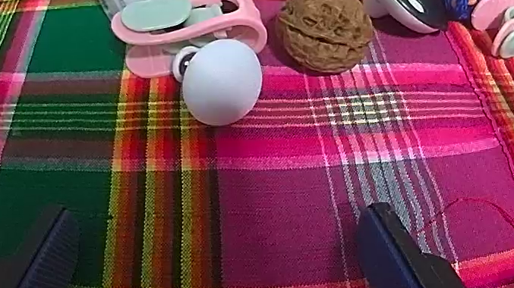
1. Would the smooth pale ball make it through a 4cm-wide passage? True or false?
True.
2. How far away does the smooth pale ball sit from the point where this was shot? Round it. Use a full sentence.
In this image, the depth of the smooth pale ball is roughly 13cm.
